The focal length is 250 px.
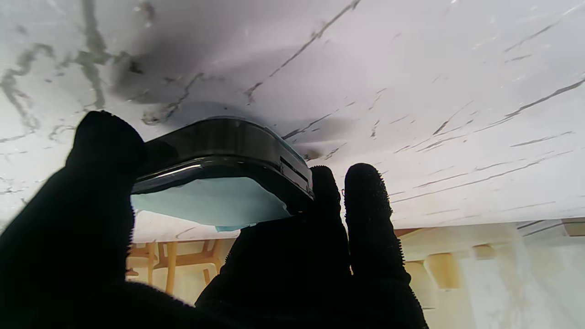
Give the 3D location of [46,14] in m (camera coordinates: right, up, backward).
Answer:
(-0.062, 0.042, -0.064)

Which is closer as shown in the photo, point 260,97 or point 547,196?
point 260,97

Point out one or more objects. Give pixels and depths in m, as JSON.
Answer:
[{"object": "pill box", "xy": [219, 173], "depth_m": 0.093}]

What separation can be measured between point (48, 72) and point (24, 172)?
0.120 metres

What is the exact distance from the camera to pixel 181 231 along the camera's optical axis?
37.6 cm

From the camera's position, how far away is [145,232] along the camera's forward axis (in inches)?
14.85

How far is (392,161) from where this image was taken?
158 millimetres

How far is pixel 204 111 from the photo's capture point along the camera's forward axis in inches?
4.07

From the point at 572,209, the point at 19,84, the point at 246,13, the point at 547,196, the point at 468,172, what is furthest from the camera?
the point at 572,209

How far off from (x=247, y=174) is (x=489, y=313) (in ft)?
1.602

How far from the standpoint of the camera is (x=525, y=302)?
1.217ft

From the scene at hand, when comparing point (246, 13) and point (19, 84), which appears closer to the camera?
point (246, 13)

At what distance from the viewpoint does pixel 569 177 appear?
19.9 cm

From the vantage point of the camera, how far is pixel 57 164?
0.489 feet

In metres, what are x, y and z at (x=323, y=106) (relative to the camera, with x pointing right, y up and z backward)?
(0.017, 0.028, -0.104)

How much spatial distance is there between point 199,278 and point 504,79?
1.814 ft

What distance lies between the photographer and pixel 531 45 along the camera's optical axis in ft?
0.254

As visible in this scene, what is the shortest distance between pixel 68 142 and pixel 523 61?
19.7 cm
